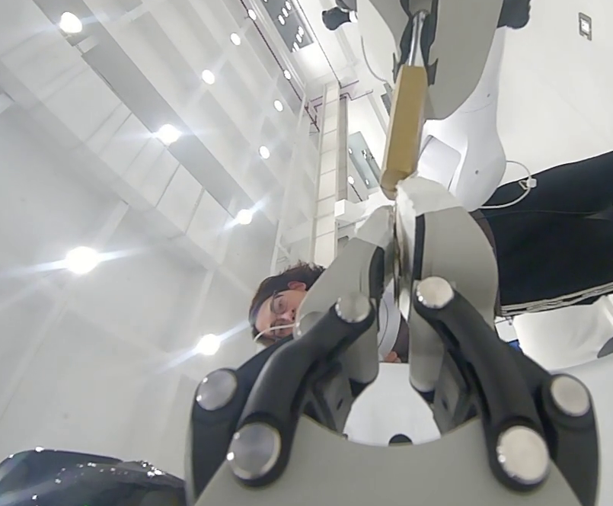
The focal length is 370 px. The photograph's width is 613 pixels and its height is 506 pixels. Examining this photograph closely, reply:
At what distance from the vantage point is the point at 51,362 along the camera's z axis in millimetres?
3413

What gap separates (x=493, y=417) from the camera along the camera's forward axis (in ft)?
0.224

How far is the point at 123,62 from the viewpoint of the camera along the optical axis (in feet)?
15.980

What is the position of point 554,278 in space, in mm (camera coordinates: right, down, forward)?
(643, 73, 859)

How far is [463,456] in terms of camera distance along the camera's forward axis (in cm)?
6.7

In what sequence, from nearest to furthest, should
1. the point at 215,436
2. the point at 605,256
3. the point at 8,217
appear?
1. the point at 215,436
2. the point at 605,256
3. the point at 8,217

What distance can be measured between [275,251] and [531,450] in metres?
6.643

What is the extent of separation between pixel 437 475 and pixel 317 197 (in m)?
7.394

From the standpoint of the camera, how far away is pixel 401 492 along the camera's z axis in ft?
0.214

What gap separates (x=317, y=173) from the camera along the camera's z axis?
757.0 centimetres

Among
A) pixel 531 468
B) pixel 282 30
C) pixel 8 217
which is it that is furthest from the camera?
pixel 282 30

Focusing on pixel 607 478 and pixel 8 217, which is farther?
pixel 8 217

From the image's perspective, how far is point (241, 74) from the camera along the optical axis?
22.118ft

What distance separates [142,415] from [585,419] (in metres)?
4.526

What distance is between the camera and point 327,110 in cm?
795.4

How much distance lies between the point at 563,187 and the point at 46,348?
391.1cm

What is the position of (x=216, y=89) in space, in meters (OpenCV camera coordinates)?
(-1.525, -2.803, 6.267)

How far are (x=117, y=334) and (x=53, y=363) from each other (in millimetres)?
602

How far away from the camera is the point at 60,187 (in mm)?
3917

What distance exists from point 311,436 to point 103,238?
14.837 feet

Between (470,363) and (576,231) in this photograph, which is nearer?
(470,363)

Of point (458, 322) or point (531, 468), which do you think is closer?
point (531, 468)

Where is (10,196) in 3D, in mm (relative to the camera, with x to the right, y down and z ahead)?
(-2531, -485, 3438)
